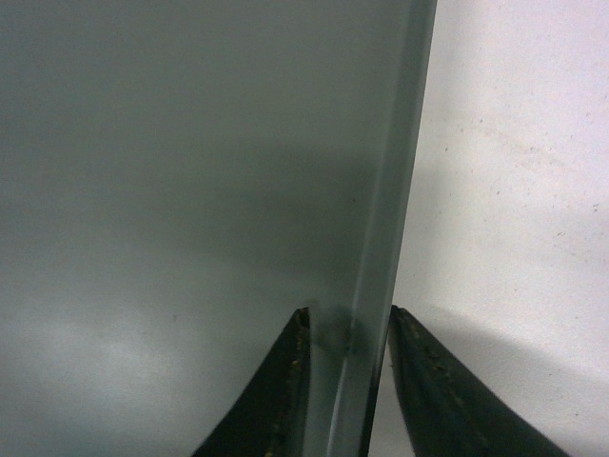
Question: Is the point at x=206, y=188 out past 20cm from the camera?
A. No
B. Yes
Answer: A

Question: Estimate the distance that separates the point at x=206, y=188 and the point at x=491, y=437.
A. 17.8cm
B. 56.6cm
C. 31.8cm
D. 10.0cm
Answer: D

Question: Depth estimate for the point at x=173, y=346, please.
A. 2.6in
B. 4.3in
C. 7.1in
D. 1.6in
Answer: B

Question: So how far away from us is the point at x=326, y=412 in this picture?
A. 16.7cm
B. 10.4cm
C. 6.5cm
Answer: B

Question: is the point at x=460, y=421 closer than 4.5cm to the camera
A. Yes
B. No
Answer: B

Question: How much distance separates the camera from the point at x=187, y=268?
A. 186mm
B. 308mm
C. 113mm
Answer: C

